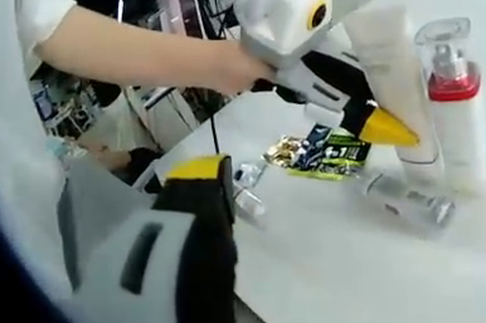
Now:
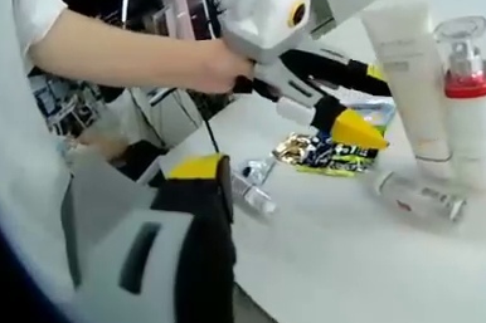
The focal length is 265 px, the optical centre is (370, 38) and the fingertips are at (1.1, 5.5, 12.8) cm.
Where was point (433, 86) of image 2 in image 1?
[415, 88]
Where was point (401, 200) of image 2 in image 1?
[389, 203]
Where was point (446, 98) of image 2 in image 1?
[430, 101]
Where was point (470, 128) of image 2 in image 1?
[455, 131]
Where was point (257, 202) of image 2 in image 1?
[247, 205]
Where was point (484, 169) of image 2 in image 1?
[471, 171]
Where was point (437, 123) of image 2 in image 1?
[421, 126]
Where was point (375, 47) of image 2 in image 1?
[356, 49]
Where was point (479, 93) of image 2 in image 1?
[463, 96]
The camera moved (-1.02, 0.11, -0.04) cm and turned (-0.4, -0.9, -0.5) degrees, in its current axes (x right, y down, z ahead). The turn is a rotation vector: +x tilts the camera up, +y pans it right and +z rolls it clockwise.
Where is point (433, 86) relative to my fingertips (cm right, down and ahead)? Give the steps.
Match in image 1: (415, 88)
Lens distortion: too large to triangulate
Estimated depth: about 20.2 cm
Right of the camera: about 5.0 cm
Down from the camera: about 3.7 cm
Offset = (right, down, depth) - fingertips = (5.0, 3.7, 20.2) - (1.1, 5.5, 12.8) = (3.9, -1.8, 7.4) cm
Between the fingers? no
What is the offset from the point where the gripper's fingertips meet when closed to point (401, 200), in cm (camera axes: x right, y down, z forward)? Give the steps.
Match in image 1: (389, 203)
Lens distortion: too large to triangulate
Estimated depth: about 21.1 cm
Right of the camera: about 2.9 cm
Down from the camera: about 15.0 cm
Offset = (right, down, depth) - fingertips = (2.9, 15.0, 21.1) - (1.1, 5.5, 12.8) = (1.8, 9.5, 8.3) cm
Between the fingers? no
